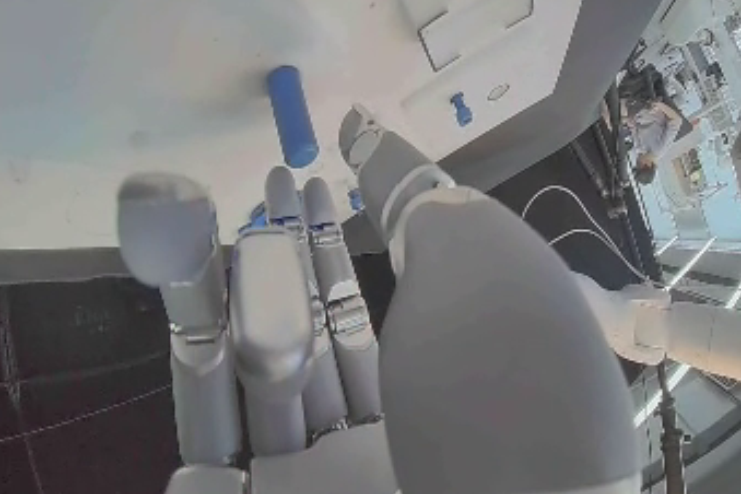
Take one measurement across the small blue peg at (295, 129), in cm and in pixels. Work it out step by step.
Actual span ≈ 4.3 cm
Opposite edges: (279, 66), (305, 168)
Span in the image = √((305 − 279)² + (168 − 66)²) = 105 px
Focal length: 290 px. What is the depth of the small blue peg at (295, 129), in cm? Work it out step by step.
Distance from the camera = focal length × actual span / span in the image = 290 × 4.3 / 105 = 11.9 cm
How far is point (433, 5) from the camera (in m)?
0.121
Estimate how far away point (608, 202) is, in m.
0.670
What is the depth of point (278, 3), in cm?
10.0
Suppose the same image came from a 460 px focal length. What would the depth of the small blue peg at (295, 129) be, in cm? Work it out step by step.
Distance from the camera = focal length × actual span / span in the image = 460 × 4.3 / 105 = 18.8 cm
